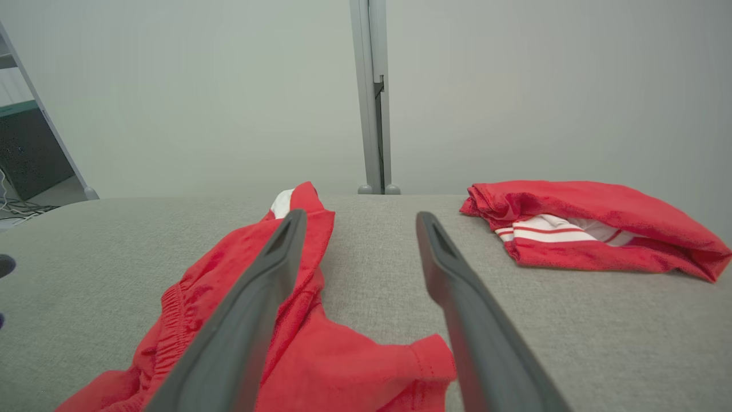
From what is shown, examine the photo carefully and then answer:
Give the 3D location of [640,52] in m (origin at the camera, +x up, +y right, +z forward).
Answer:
(0.281, 0.516, 0.496)

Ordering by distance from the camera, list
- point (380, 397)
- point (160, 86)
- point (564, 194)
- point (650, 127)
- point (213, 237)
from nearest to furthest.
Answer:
point (380, 397), point (564, 194), point (213, 237), point (650, 127), point (160, 86)

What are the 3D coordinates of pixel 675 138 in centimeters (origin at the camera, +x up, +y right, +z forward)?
(13.4, 64.9, 55.3)

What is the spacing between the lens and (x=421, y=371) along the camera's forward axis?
0.138m

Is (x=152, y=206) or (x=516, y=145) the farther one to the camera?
(x=516, y=145)

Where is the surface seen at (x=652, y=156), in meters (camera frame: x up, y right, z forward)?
(0.098, 0.621, 0.577)

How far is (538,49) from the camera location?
0.524m

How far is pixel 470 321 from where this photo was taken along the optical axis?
0.067 meters

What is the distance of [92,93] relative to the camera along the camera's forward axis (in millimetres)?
731

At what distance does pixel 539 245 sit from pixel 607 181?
1.772 feet

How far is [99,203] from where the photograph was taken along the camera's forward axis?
497 millimetres

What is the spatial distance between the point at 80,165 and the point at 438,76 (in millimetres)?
1124

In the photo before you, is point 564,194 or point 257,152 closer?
point 564,194

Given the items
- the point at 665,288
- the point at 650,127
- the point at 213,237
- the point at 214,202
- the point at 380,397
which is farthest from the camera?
the point at 650,127

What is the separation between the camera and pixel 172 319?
0.177m

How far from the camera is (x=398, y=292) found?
0.779ft

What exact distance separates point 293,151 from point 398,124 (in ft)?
0.906

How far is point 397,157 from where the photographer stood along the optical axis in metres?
0.679

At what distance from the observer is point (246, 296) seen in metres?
0.068

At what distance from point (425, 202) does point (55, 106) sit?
1105 millimetres

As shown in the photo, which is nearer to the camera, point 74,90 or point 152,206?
point 152,206

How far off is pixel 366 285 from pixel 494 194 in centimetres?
17.3

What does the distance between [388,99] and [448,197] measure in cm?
30.7
